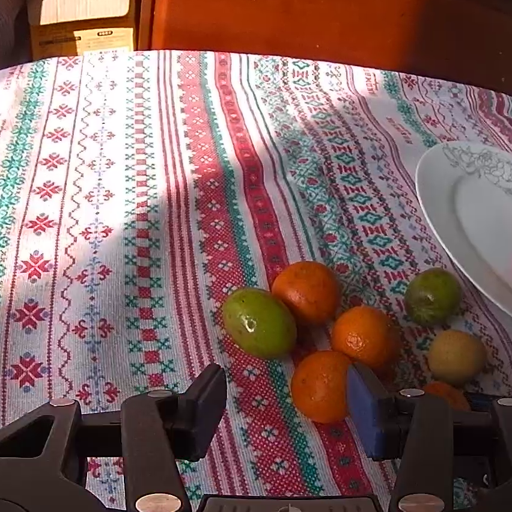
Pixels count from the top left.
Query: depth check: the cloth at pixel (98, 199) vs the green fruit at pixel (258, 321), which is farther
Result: cloth
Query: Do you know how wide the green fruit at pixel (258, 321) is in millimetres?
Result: 35
